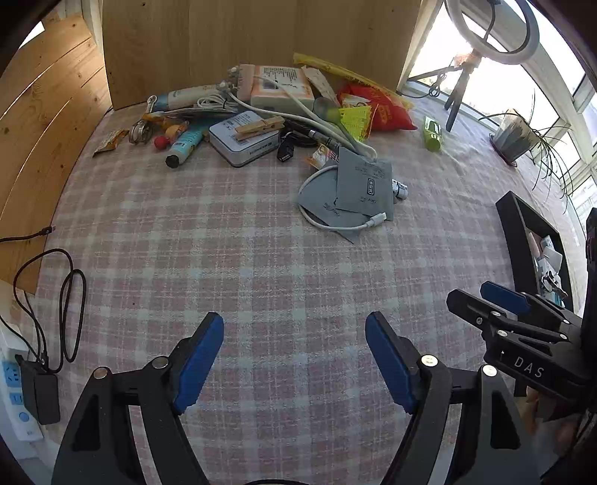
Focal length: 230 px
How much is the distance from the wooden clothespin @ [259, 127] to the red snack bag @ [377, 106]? They're about 19.2 centimetres apart.
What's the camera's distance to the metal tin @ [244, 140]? Looks like 22.3 centimetres.
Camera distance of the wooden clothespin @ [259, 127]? The camera is 22.0 centimetres from the wooden clothespin @ [259, 127].
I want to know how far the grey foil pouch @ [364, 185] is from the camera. Roughly 23.0 centimetres from the viewpoint.
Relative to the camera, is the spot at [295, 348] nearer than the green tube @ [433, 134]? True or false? True.
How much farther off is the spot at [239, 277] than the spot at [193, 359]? Estimated 12.0 centimetres.
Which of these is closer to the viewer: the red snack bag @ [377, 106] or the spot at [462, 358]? Pretty sure it's the spot at [462, 358].
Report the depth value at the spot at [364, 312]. The camera is 19.7 centimetres from the spot at [364, 312].
